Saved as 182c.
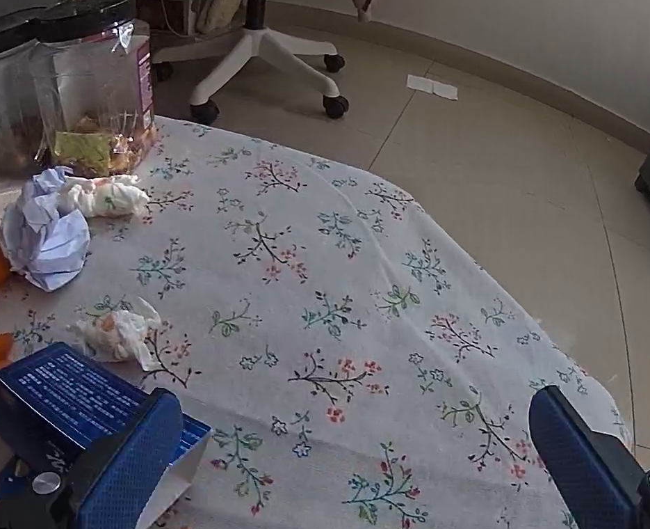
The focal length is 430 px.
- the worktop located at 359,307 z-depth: 30 cm
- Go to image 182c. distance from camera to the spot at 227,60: 95 cm
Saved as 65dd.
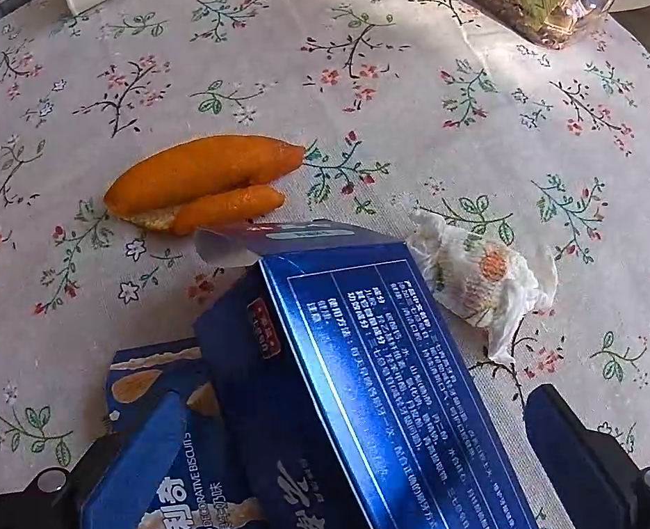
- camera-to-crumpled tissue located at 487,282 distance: 13 cm
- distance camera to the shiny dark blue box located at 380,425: 9 cm
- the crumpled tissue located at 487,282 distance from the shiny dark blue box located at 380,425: 7 cm
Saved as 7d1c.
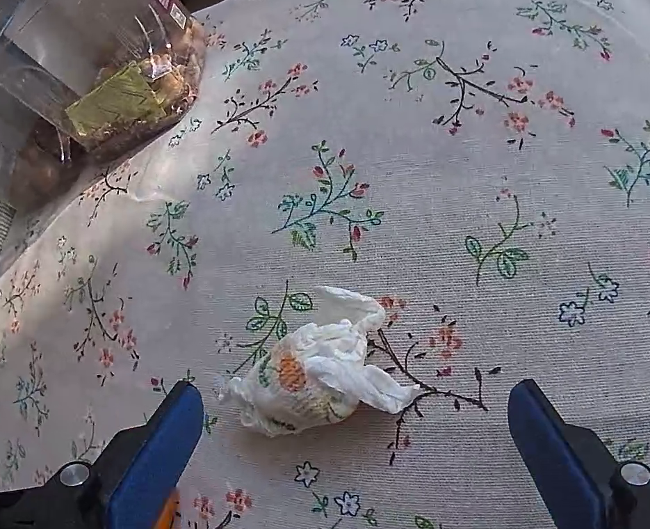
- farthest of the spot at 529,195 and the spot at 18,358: the spot at 18,358
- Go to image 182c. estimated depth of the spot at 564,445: 8 cm
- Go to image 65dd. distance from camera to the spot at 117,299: 15 cm
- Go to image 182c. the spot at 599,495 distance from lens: 6 cm
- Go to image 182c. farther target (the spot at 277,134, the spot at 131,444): the spot at 277,134
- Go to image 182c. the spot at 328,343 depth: 27 cm
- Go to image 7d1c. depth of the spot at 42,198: 27 cm
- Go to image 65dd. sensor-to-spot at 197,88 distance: 19 cm
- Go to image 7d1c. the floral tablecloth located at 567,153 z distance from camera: 14 cm
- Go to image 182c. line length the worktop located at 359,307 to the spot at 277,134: 72 cm
